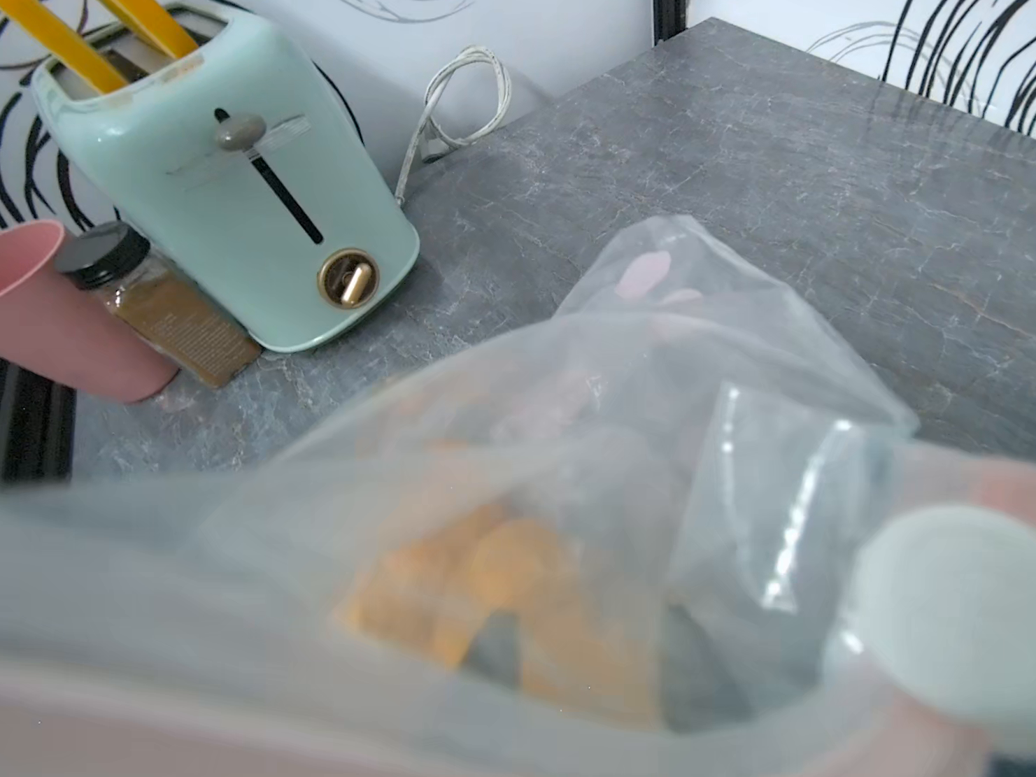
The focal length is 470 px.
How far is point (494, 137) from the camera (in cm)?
47.4
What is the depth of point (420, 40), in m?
0.46
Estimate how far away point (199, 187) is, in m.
0.24
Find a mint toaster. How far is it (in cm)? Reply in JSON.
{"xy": [221, 150], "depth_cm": 23.7}
